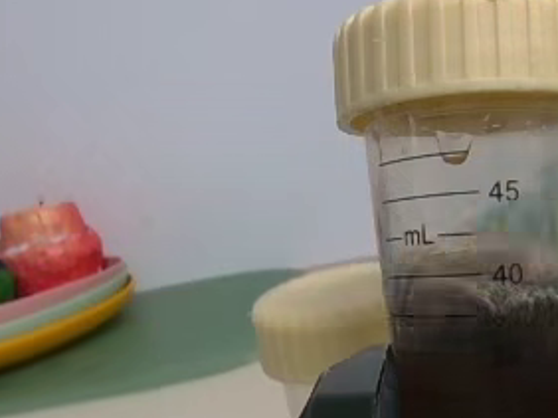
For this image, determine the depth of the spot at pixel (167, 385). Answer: The distance between the lens and the spot at pixel (167, 385) is 0.446 m.
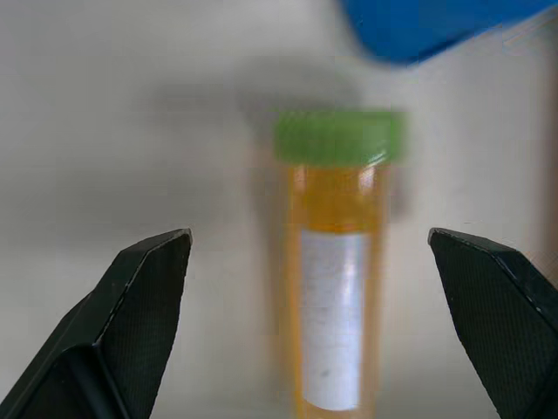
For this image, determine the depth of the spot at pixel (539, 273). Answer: The distance between the lens and the spot at pixel (539, 273) is 0.067 m.
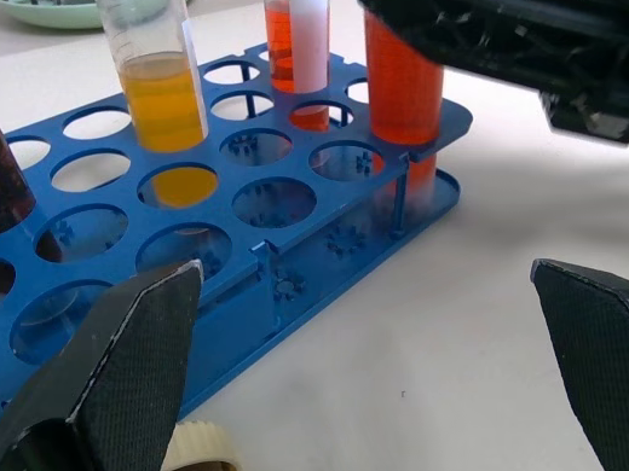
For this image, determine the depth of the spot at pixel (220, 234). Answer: The distance between the lens and the spot at pixel (220, 234) is 0.158 m.
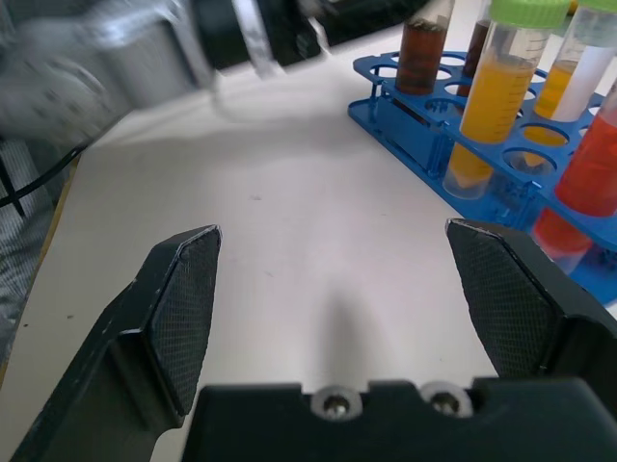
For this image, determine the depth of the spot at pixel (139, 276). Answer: The distance between the lens and the spot at pixel (139, 276) is 0.072 m.
